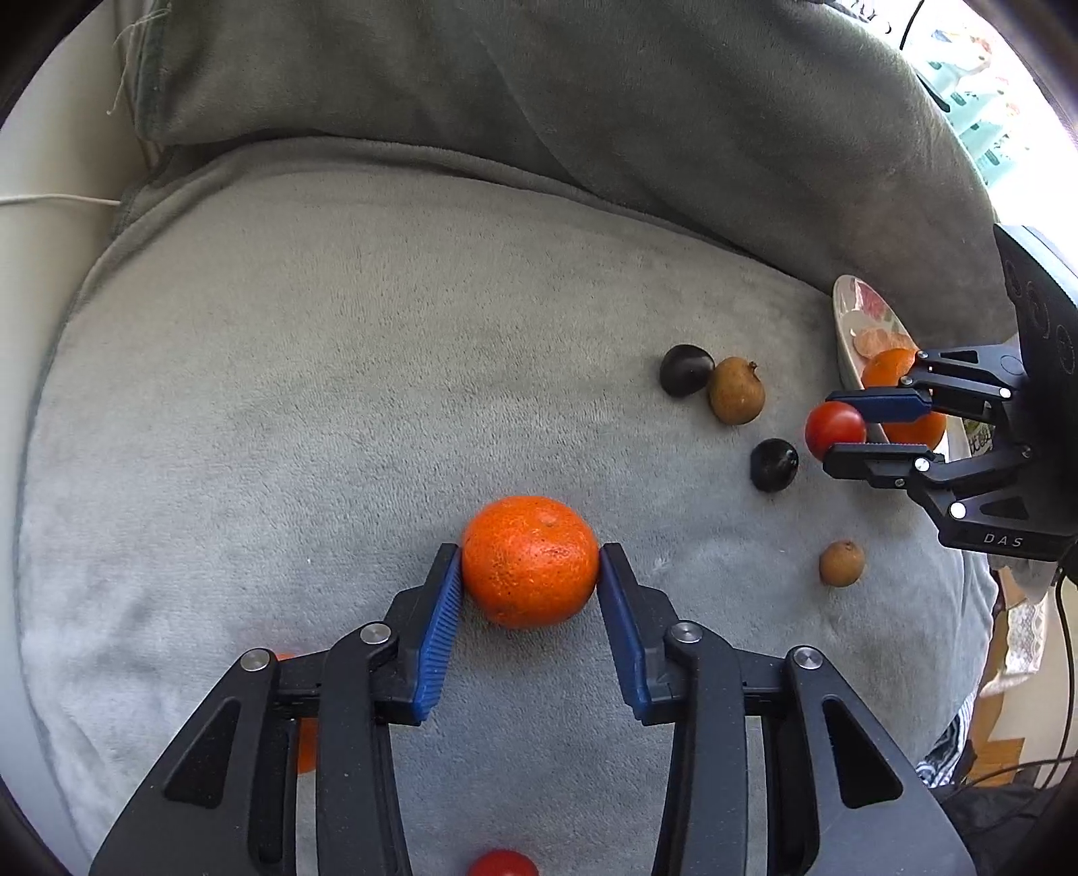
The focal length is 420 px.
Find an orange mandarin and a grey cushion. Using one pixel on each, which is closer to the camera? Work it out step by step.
Orange mandarin: pixel (531, 561), depth: about 10.3 cm
Grey cushion: pixel (304, 405), depth: about 13.0 cm
Compare the depths: 10.3 < 13.0
Closer to the camera: orange mandarin
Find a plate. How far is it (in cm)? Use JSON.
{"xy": [851, 317], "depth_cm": 23.6}
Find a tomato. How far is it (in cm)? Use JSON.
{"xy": [834, 426], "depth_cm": 15.0}
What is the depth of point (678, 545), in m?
0.15
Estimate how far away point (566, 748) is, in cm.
11.4
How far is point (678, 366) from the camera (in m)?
0.16
